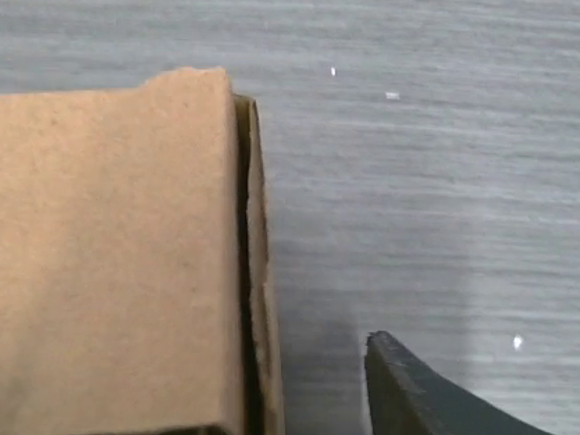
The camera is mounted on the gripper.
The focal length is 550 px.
I need to know whether the paper box seen at (39, 210) is less than 3.4 centimeters from the hand's fingertips. (Y/N)
N.
